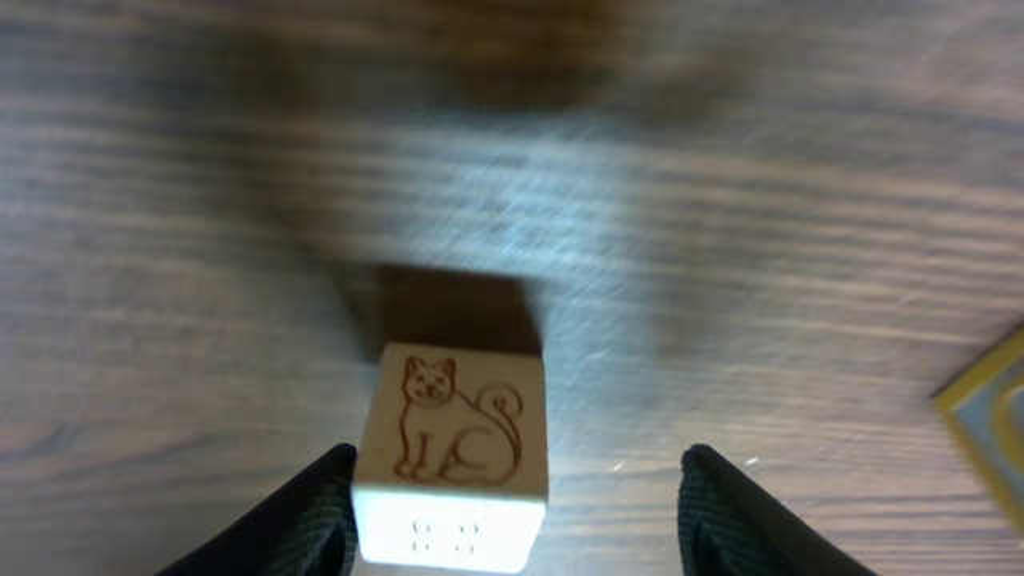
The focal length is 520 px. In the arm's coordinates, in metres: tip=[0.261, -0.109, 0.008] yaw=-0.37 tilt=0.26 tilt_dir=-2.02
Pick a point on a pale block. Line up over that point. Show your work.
Pale block: at (450, 485)
Where the gripper would land: (508, 473)
Error right in the image ≈ -0.009 m
Error up in the image ≈ 0.012 m (as if seen from straight overhead; perspective puts the point's pixel below the landing spot)
Image right, in the arm's axes = (cos(yaw), sin(yaw)) = (cos(-0.37), sin(-0.37)) = (0.932, -0.362)
Image up, in the arm's axes = (-sin(yaw), cos(yaw)) = (0.362, 0.932)
Move = error right × image right + error up × image up = -0.009 × (0.932, -0.362) + 0.012 × (0.362, 0.932) = (-0.004, 0.014) m
Target = tip + move = (0.261, -0.109) + (-0.004, 0.014) = (0.257, -0.095) m
Length of the move = √((-0.004)² + 0.014²) = 0.015 m
Lined up to begin with (within 0.02 m)? 0.015 < 0.02, so yes
